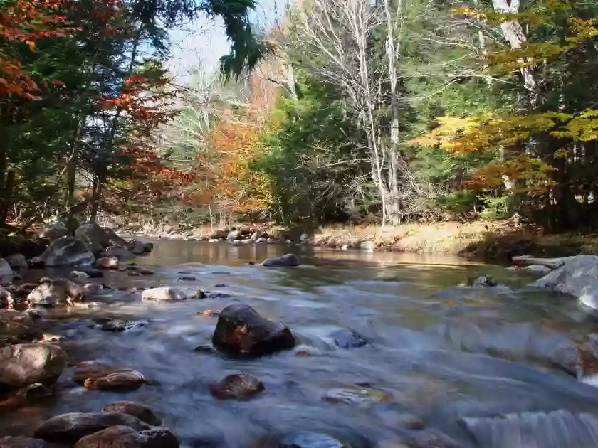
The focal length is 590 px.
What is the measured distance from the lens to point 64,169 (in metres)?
12.4

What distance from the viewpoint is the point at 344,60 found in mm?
19723

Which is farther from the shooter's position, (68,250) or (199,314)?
(68,250)

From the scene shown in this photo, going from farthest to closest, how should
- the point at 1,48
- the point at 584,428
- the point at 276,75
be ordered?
the point at 276,75 → the point at 1,48 → the point at 584,428

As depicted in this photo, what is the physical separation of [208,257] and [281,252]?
102 inches

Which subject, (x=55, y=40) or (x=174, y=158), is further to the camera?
(x=174, y=158)

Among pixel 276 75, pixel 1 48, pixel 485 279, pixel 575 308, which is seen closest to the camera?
pixel 575 308

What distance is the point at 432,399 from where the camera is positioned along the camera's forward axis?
3817mm

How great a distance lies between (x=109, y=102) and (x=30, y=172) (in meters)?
3.58

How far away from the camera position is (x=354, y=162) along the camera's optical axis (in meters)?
20.9

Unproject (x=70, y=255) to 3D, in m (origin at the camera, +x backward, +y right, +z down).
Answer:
(-10.50, -4.13, 0.57)

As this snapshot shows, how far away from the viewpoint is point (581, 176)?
13522 millimetres

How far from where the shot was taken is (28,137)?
390 inches

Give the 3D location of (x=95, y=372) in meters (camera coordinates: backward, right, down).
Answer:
(-3.90, -1.36, 1.00)

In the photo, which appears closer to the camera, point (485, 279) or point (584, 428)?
point (584, 428)

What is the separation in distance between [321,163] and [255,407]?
699 inches

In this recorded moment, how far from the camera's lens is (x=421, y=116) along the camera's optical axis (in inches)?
777

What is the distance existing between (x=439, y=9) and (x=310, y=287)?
13630 millimetres

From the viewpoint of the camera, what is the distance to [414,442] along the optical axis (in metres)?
3.17

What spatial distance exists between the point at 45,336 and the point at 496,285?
5922mm

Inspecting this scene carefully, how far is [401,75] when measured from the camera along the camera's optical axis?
20.0m

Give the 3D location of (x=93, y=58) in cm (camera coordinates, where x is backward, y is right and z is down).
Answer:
(-1301, -460, -371)

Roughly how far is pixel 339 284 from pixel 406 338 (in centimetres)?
349
